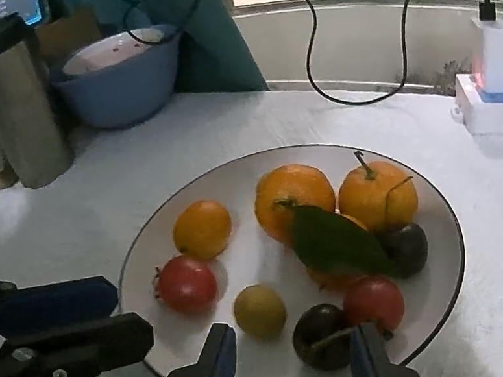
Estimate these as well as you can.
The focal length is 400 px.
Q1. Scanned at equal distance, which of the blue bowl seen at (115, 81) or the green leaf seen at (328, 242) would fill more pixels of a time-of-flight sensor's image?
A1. The blue bowl

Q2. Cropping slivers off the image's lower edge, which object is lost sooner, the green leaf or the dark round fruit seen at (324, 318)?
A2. The dark round fruit

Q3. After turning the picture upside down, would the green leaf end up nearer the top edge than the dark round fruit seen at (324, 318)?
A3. No

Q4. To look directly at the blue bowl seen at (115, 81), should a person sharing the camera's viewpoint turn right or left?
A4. Left

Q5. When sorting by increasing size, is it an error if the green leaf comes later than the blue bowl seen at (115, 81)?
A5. Yes

